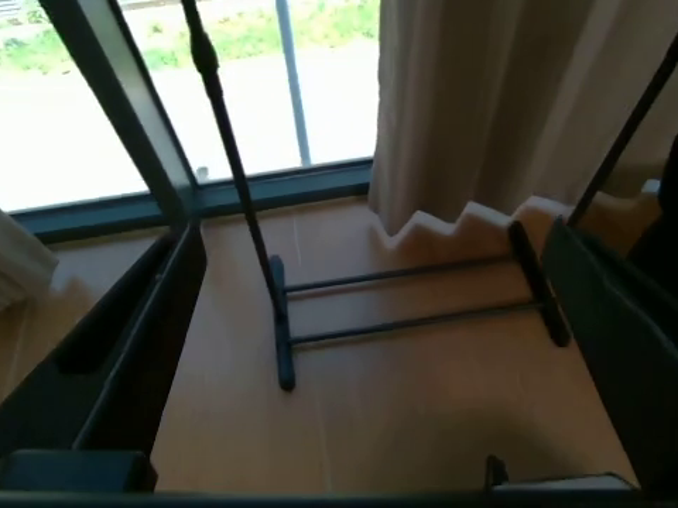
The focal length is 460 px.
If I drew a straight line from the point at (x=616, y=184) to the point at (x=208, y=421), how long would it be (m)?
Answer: Approximately 1.39 metres
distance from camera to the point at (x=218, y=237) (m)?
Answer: Approximately 1.49 metres
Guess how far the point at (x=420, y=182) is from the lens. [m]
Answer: Approximately 1.30 metres
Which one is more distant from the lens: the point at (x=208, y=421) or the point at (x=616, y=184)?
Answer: The point at (x=616, y=184)
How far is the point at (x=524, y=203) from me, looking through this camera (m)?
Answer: Approximately 1.43 metres
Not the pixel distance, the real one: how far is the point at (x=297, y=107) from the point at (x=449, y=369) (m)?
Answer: Approximately 0.84 metres
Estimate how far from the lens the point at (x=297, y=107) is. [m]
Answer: Approximately 1.32 metres
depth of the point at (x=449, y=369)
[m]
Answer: Approximately 1.23 metres
